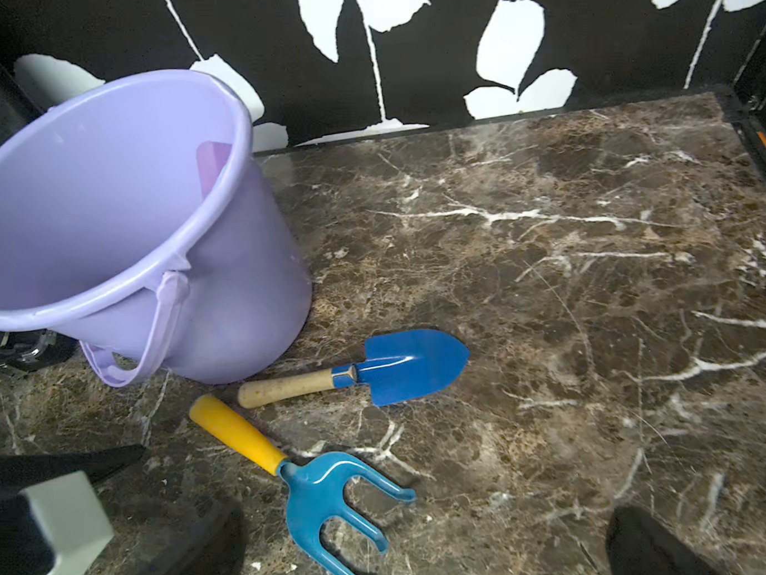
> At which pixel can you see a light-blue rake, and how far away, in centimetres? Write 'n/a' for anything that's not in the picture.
(319, 497), 30.0 centimetres
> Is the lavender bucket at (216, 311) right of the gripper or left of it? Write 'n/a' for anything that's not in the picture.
It's left for the lavender bucket at (216, 311).
